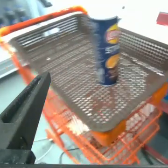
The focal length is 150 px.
**Determine whether the cart @ (x=160, y=47) is positioned at a distance of less than 40 inches from the camera. Reply YES or NO.**
YES.

**Is the chip can @ (x=106, y=51) out past 6 inches from the camera? Reply YES or NO.**
YES.

**Based on this photo, what's the distance between the surface at (x=107, y=93) and the cart @ (x=160, y=47)? Use inches.**
About 8.5 inches.

**quick check: the surface at (x=104, y=26) or the surface at (x=97, y=92) closer to cam?**
The surface at (x=104, y=26).

**The surface at (x=100, y=86) is how far from the camera? Use inches.**
About 18.7 inches.

